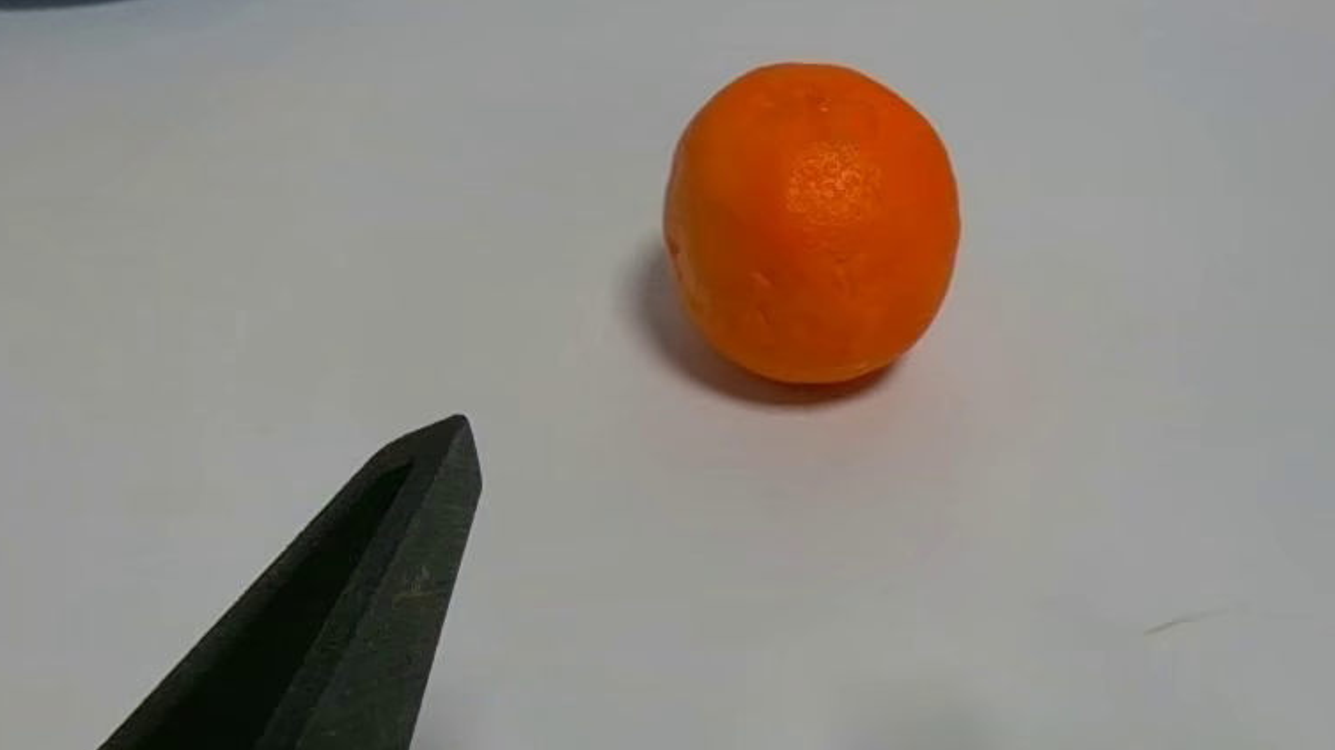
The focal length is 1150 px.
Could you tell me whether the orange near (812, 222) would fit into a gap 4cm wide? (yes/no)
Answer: No.
